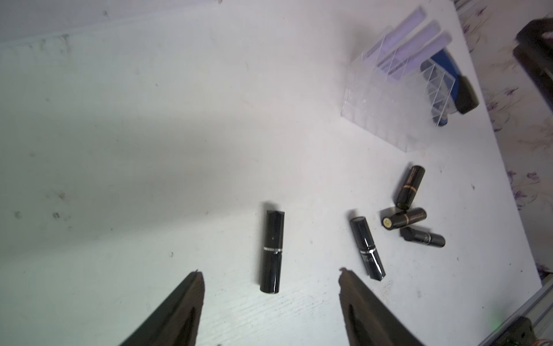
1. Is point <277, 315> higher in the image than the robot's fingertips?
No.
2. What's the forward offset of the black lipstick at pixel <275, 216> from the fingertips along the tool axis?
Estimated 103 mm.
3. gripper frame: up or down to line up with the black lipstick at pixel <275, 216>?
Move down.
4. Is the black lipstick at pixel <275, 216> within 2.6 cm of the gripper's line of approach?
No
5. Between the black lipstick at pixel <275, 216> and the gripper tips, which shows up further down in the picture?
In the picture, the gripper tips appear further down.
